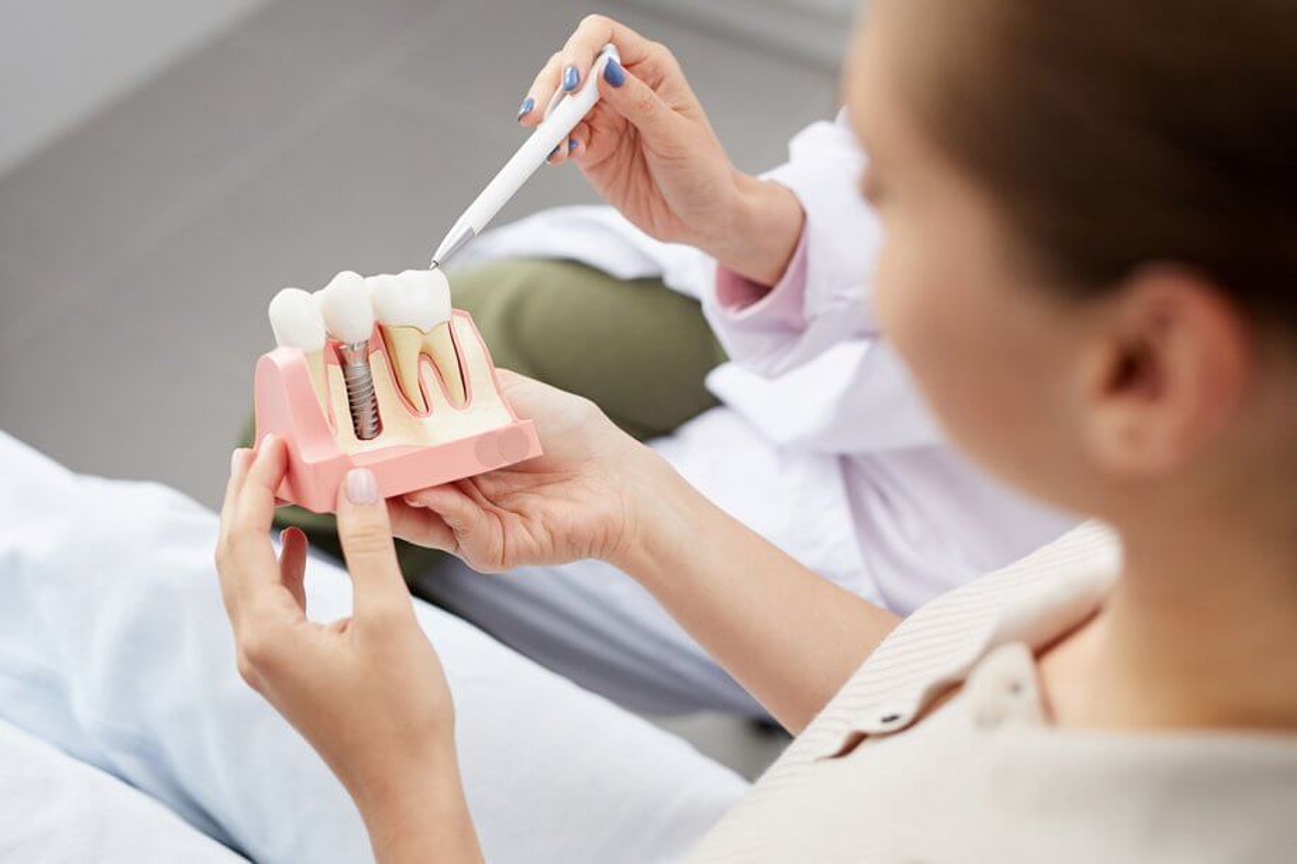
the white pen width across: 0.011 m.
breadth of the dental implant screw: 0.010 m.
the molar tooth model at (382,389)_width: 0.095 m.
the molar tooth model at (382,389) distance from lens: 0.817 m.
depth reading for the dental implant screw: 0.801 m.
